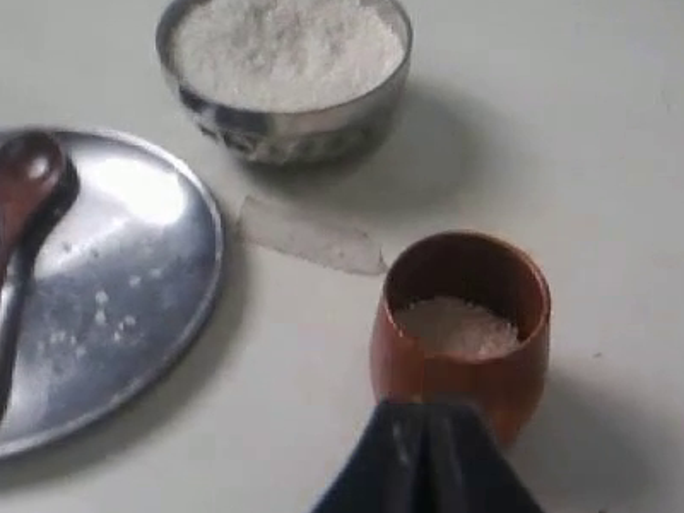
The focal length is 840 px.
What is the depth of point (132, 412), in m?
0.371
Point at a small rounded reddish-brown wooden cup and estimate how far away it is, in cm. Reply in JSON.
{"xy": [471, 267], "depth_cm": 36.1}
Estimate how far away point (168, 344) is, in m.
0.385
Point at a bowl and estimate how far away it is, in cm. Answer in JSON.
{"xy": [315, 135], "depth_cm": 42.9}
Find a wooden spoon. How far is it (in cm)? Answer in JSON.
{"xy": [29, 166], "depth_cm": 45.1}
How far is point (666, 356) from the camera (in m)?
0.404
